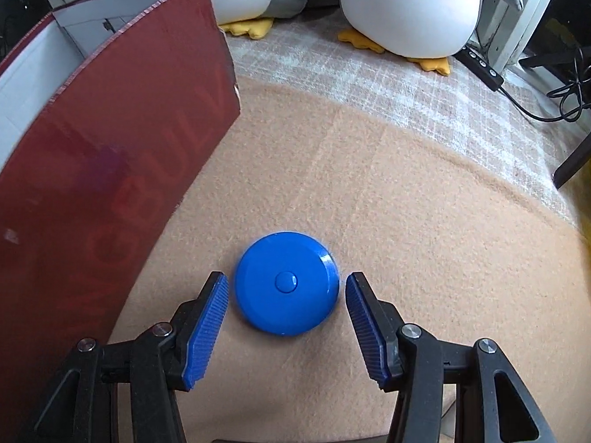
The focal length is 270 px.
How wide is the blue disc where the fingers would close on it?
Somewhere near 4.9 centimetres.
